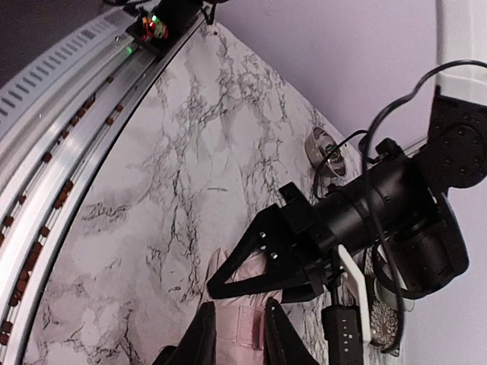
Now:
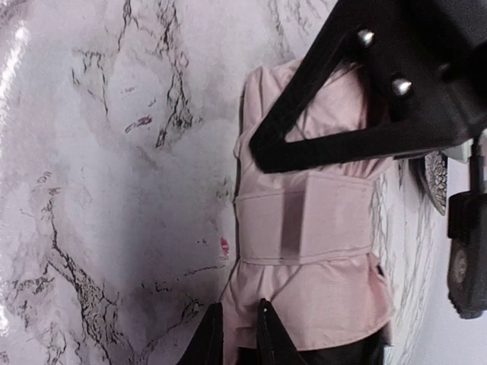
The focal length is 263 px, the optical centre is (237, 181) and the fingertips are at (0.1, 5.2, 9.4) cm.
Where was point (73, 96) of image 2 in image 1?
[146, 269]
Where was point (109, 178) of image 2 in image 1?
[158, 311]
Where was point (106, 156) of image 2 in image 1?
[158, 301]
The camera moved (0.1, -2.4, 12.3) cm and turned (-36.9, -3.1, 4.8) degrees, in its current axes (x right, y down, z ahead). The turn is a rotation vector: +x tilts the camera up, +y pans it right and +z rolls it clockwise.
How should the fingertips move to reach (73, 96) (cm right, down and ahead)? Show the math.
In image 1: (146, 269)
Lens distortion: too large to triangulate
Depth by eye ≈ 8.5 cm
Right of the camera ≈ -6.4 cm
Down from the camera ≈ -3.3 cm
Offset = (right, down, depth) - fingertips = (-6.4, -3.3, 8.5) - (0.1, 5.2, 9.4) = (-6.5, -8.5, -0.9) cm
Would closing now pinch that exact spot? no
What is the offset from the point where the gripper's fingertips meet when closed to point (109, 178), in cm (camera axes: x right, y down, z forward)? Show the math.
In image 1: (158, 311)
Lens distortion: significant, but it mostly cancels in the depth
Without the rotation = (158, 311) rotated by (36.9, 3.1, -4.8) degrees = (183, 136)
Parallax in x = 183 - 109 = 74 px
Pixels from centre = 183 - 237 = -54 px
Depth = (focal length · move right - pixels from centre · move ahead) / parallax = (263 · 0.1 - (-54) · 12.3) / 74 = (26.3 - (-664.2)) / 74 = 690.5 / 74 = 9.3 cm
Right of the camera ≈ -4.9 cm
Down from the camera ≈ -0.1 cm
Offset = (right, down, depth) - fingertips = (-4.9, -0.1, 9.3) - (0.1, 5.2, 9.4) = (-5.0, -5.3, -0.1) cm
Would closing now pinch that exact spot? no
